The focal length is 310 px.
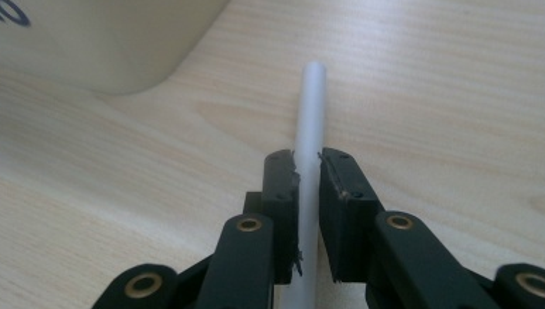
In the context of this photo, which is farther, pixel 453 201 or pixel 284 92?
pixel 284 92

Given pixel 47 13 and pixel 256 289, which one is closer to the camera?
pixel 256 289

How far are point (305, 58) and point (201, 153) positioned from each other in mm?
76

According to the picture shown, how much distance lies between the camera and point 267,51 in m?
0.169

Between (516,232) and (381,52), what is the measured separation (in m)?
0.103

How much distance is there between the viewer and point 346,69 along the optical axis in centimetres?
15.8

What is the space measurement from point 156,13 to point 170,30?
0.012 metres

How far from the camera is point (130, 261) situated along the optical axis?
11.4 centimetres

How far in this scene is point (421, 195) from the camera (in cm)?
12.0

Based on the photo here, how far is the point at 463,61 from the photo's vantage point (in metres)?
0.157

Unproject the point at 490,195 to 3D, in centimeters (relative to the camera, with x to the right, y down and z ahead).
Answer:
(8.6, 1.6, 11.9)

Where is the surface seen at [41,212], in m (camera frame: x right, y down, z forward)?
(-0.095, 0.024, 0.127)

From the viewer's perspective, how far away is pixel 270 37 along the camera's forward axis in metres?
0.175

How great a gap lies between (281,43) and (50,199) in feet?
0.442

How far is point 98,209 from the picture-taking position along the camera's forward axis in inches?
4.96

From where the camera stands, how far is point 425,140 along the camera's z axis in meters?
0.133

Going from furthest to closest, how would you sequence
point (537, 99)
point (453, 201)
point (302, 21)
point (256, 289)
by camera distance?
1. point (302, 21)
2. point (537, 99)
3. point (453, 201)
4. point (256, 289)

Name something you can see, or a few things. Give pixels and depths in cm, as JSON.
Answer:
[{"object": "white straw", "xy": [311, 116], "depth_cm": 11.8}]
